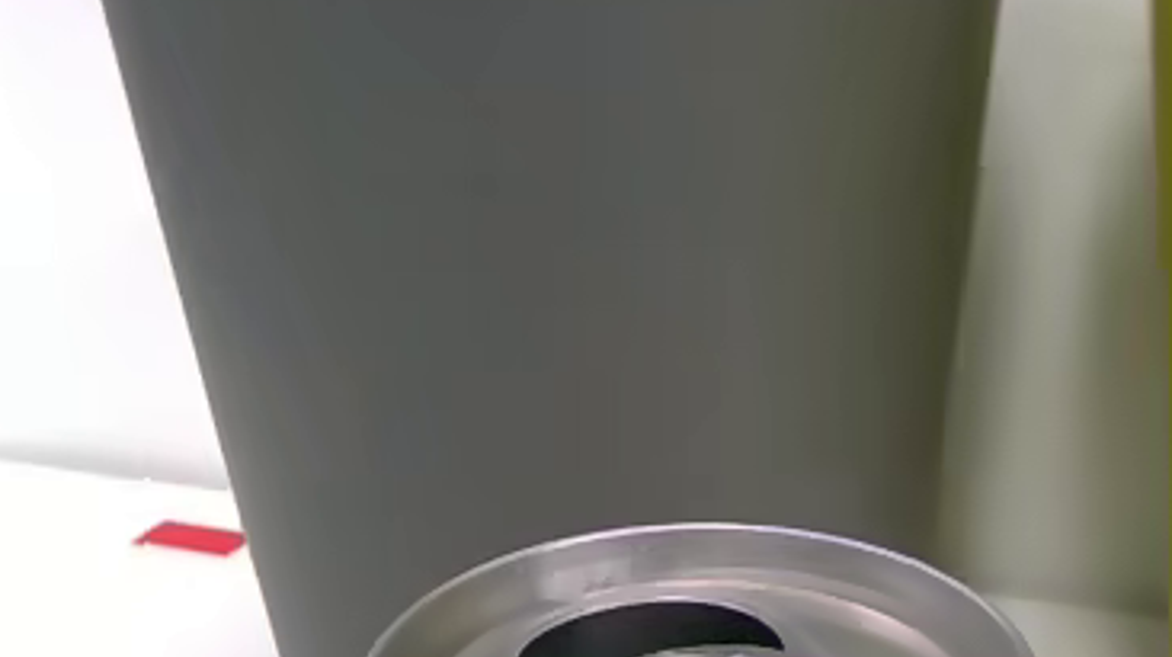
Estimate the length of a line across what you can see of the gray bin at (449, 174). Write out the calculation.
Physical span ≈ 16.7 cm
Opposite edges: (190, 317), (980, 97)
Apparent span = √((980 − 190)² + (317 − 97)²) = 820 px
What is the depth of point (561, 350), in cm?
22.3
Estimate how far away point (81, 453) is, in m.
0.56
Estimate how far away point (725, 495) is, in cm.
24.3
